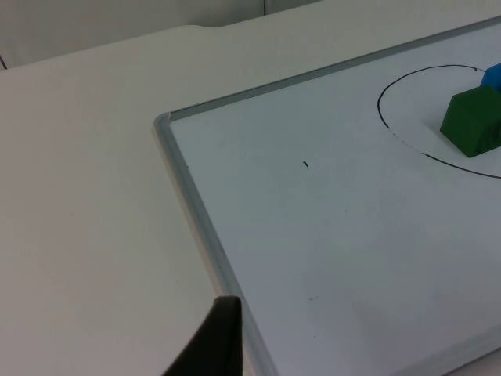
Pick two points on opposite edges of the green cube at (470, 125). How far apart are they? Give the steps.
Physical size ≈ 6.9 cm
Opposite edges: (470, 90), (470, 157)
Size in the image = 157 − 90 = 67 px
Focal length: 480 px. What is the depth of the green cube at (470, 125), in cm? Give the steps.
Depth = focal length × physical size ÷ size in the image = 480 × 6.9 ÷ 67 = 49.4 cm
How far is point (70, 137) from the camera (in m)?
0.574
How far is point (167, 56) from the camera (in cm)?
68.1
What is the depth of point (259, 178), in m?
0.514
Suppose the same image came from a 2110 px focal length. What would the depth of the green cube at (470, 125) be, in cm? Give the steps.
Depth = focal length × physical size ÷ size in the image = 2110 × 6.9 ÷ 67 = 217.3 cm
